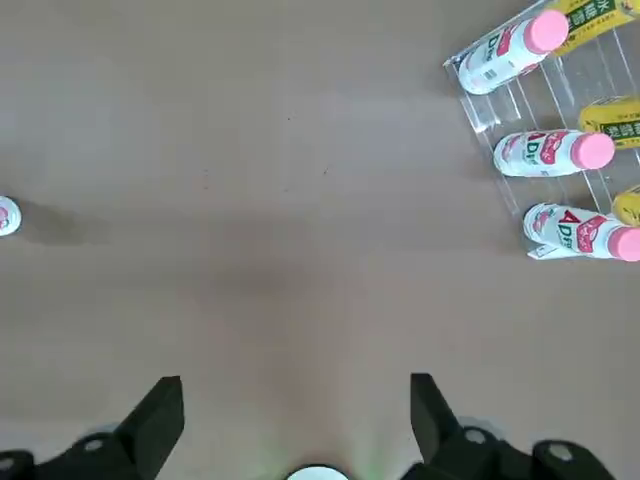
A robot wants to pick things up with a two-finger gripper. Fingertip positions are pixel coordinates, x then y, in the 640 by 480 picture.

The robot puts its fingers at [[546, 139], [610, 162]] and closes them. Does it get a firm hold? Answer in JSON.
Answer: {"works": true}

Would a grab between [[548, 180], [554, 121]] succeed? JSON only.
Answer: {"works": false, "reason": "slips"}

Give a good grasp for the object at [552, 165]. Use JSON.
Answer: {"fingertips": [[568, 181], [572, 124]]}

